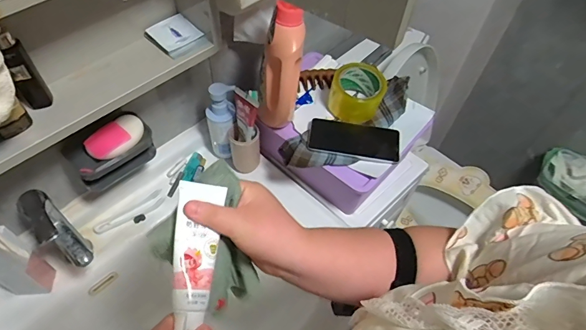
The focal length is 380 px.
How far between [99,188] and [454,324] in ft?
1.787

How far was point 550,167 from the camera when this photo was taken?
56.38 inches

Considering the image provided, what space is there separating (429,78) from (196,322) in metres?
1.073

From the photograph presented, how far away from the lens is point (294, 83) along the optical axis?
2.089 feet

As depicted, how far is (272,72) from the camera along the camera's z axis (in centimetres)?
63.6

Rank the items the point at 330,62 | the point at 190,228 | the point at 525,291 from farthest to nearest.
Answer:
the point at 330,62 → the point at 190,228 → the point at 525,291

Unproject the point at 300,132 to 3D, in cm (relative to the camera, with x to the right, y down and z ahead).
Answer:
(1.3, -6.3, 72.4)

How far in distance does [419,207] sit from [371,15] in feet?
3.879

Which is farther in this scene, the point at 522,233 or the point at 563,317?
the point at 522,233

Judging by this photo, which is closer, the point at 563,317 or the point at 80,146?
the point at 563,317

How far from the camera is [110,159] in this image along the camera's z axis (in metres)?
0.575

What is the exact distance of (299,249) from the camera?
336 millimetres

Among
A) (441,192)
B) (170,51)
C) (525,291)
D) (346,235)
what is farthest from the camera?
(441,192)

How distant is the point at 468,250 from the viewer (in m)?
0.349

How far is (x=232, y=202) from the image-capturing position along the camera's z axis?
35.1cm

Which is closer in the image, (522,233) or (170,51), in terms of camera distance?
(522,233)

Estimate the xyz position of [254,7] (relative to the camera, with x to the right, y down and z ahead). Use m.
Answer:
(-0.070, -0.283, 0.674)

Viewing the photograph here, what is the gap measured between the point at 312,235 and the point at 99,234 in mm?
519

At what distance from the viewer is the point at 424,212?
1.439 m

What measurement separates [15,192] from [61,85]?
0.233 m

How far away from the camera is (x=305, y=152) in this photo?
2.220ft

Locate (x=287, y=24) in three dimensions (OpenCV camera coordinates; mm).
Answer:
(-11, -222, 597)

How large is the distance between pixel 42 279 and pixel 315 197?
50.8 centimetres
